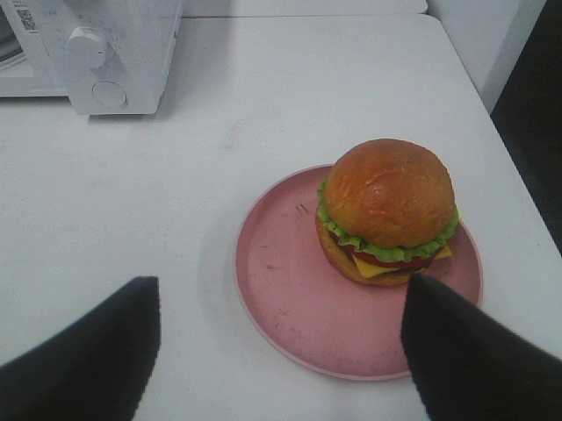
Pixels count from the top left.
Measured sideways from the fingers, the position of the microwave @ column 100, row 53 is 17.0 cm to the left.
The left/right displacement of the burger @ column 387, row 214 relative to the tool tip is 8.3 cm to the right.
To line the gripper up with the pink plate @ column 336, row 324, it should move 5.0 cm to the right and 15.8 cm down.
